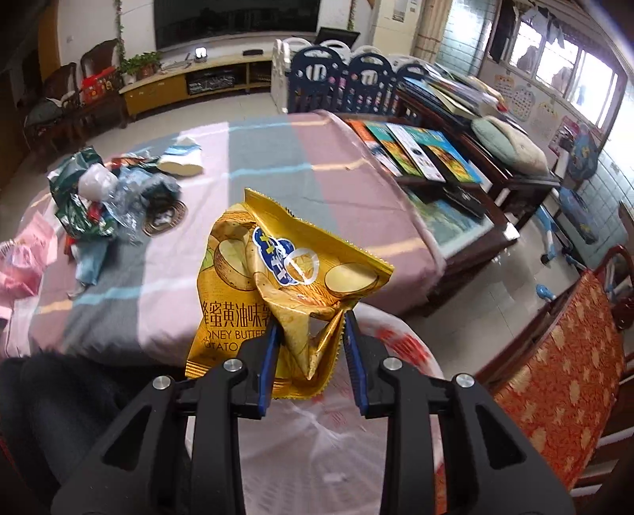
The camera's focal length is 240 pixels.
Input: Tell me if the point at (167,365) is nearer to the camera than 10 cm.
Output: no
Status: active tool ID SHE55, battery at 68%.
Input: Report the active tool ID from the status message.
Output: The active tool ID is SHE55.
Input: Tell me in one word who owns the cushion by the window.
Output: Unknown
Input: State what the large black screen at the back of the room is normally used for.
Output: It is normally used for watching programmes and videos.
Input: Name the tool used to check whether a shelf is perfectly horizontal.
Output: A spirit level
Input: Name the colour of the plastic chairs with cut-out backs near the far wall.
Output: Dark blue
Input: Distance from camera: which is greater, the point at (253,288) or the point at (270,210)?
Output: Ranking the point at (253,288) and the point at (270,210) by depth, the farther comes out as the point at (270,210).
